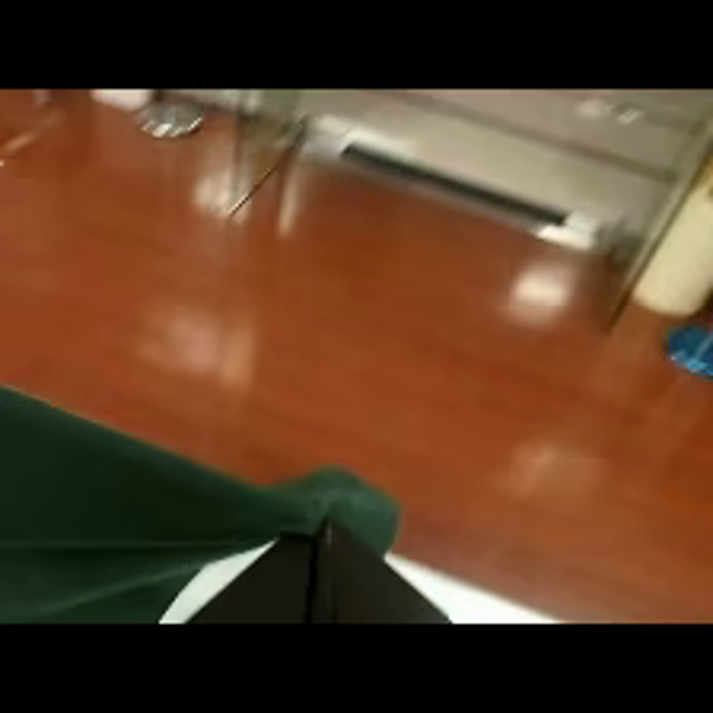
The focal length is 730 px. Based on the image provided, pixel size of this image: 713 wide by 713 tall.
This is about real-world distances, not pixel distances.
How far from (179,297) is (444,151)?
1.402ft

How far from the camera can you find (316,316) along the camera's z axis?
0.77 meters

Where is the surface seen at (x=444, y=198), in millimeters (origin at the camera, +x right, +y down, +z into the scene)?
(179, -265, 974)

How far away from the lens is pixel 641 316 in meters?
0.85

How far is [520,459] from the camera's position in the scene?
66.2 centimetres

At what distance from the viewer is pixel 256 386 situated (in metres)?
0.68

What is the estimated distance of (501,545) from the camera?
0.59 m

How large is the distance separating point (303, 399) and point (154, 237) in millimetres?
287

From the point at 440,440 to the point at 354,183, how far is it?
0.45 meters

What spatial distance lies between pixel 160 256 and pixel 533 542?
48.4 centimetres

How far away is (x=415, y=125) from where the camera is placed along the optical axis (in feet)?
3.10

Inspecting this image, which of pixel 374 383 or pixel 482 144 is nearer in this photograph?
pixel 374 383

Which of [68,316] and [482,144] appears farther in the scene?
[482,144]

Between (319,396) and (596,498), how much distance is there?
262mm

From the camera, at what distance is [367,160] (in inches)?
38.89

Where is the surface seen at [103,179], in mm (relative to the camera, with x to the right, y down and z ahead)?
(-250, -264, 885)

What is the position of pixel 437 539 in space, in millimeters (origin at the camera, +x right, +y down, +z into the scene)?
(103, 114, 586)

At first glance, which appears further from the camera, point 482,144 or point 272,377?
point 482,144

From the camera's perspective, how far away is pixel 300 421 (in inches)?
25.90

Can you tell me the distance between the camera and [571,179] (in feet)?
3.01

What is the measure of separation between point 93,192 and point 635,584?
0.70 meters
